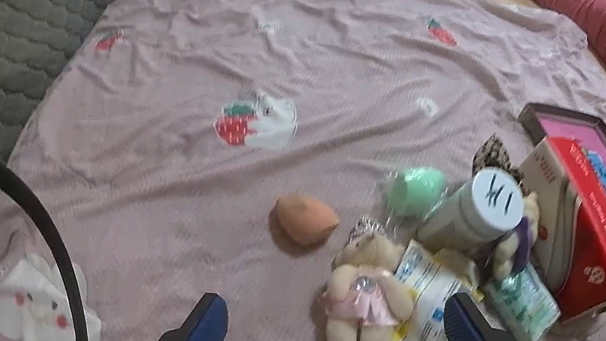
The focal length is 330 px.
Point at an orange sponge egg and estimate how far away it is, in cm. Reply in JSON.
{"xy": [302, 220], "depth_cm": 25.9}
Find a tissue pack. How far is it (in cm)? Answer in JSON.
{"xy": [523, 303], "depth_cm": 24.9}
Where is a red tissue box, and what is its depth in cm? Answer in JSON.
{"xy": [589, 229], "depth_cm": 23.9}
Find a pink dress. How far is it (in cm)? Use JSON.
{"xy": [363, 303], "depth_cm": 22.3}
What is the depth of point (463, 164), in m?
0.362
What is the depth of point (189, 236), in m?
0.260
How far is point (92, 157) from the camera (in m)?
0.279
